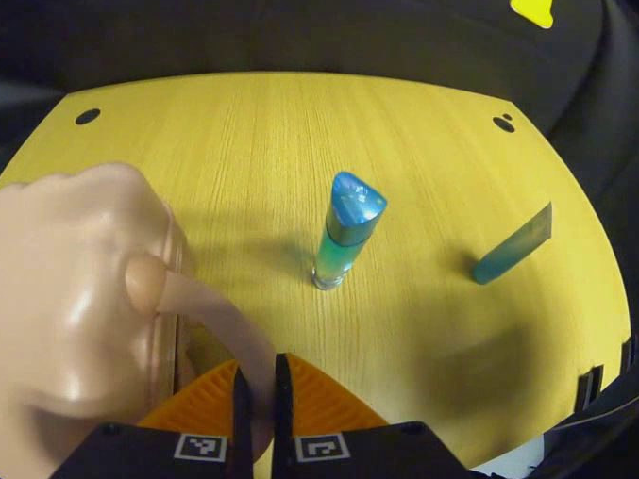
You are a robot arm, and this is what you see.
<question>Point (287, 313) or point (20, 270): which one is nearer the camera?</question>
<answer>Point (20, 270)</answer>
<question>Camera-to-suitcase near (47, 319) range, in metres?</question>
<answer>Approx. 0.09 m</answer>
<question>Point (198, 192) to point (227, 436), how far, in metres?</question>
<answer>Approx. 0.34 m</answer>
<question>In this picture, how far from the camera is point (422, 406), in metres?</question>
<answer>Approx. 0.24 m</answer>
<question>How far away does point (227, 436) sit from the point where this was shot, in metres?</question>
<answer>Approx. 0.07 m</answer>
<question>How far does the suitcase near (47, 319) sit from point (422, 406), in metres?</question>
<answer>Approx. 0.30 m</answer>
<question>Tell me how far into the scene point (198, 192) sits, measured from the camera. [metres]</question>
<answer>Approx. 0.36 m</answer>
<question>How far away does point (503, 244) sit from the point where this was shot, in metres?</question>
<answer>Approx. 0.28 m</answer>
